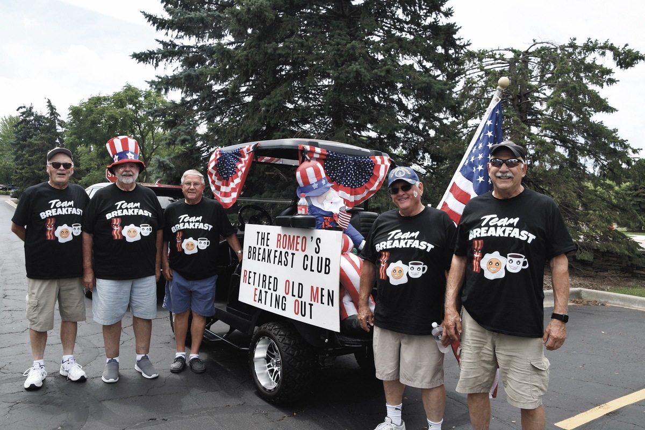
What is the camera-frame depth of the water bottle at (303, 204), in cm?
390.6
